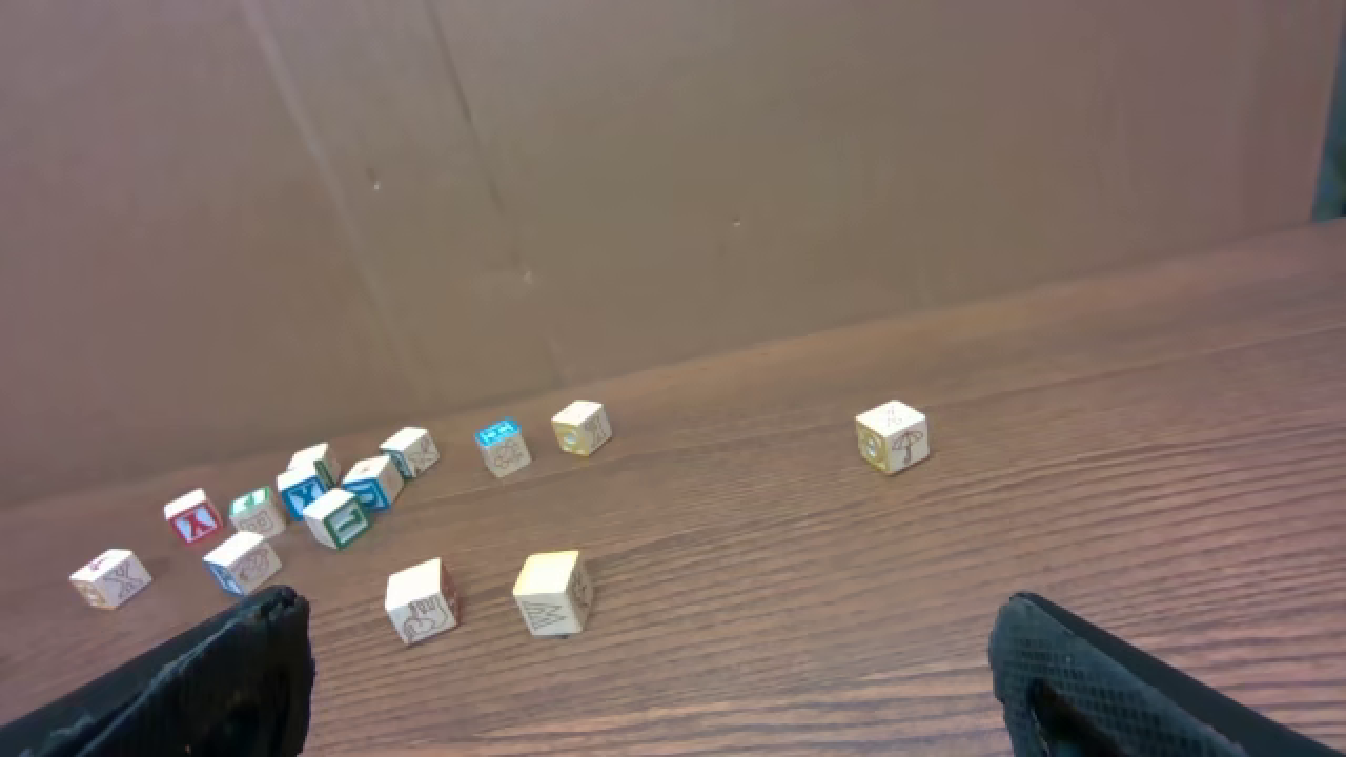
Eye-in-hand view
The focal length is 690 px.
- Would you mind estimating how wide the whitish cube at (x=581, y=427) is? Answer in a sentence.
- That'd be about 4.1 centimeters.
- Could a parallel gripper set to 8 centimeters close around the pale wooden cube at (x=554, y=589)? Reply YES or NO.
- YES
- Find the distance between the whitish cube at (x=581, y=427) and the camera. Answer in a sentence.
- It's about 51.0 centimeters away.
